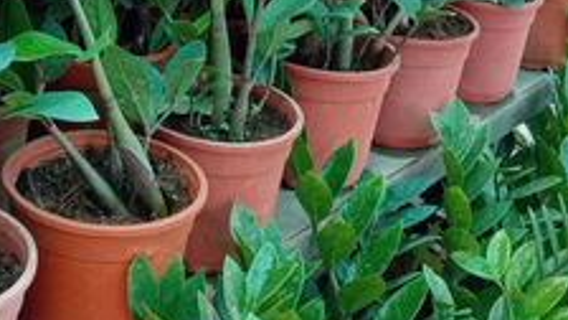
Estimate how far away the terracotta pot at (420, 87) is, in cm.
159.7
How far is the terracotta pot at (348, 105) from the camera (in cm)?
142.1
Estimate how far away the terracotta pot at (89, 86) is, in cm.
129.7
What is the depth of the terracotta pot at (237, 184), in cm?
123.4
